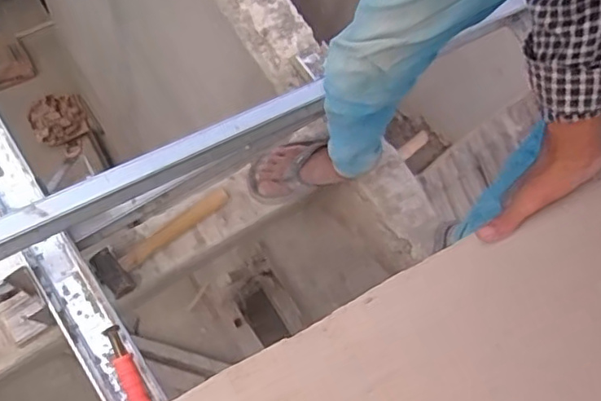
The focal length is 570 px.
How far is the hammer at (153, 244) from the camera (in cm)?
108.2
